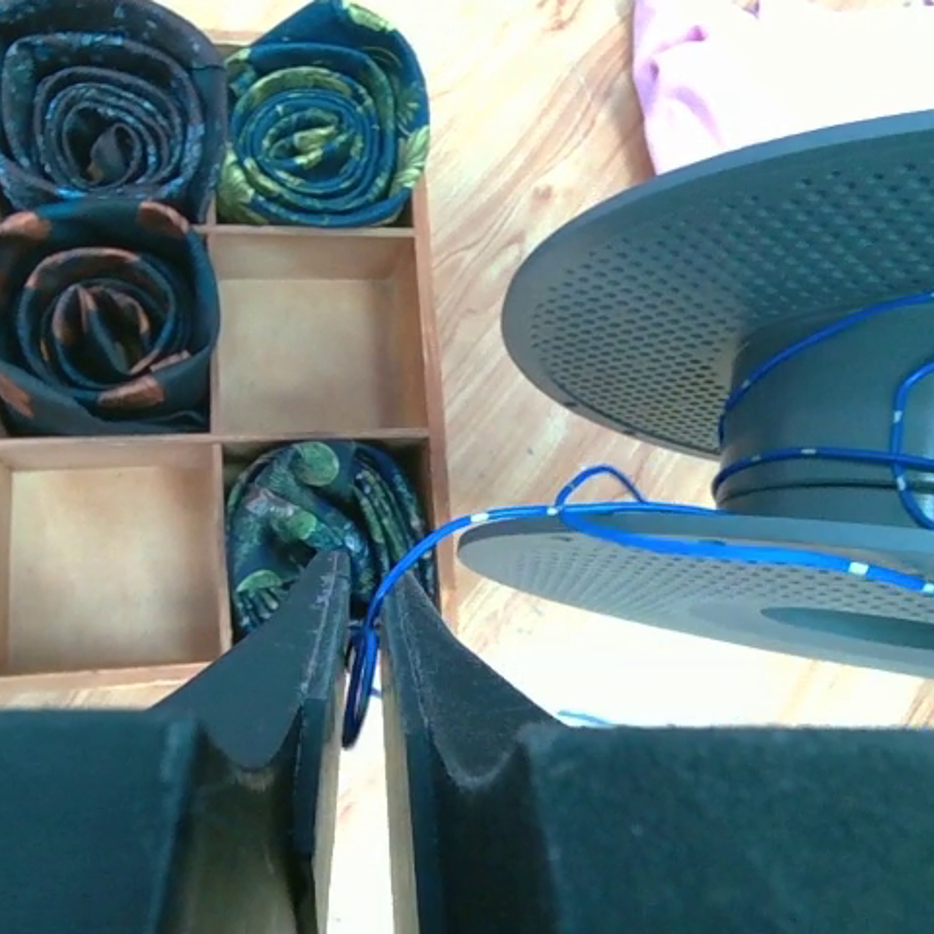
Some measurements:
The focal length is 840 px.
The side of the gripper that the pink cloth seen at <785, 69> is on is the right.
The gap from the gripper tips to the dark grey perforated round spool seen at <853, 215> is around 10 cm.
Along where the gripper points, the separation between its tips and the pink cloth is 35 cm.
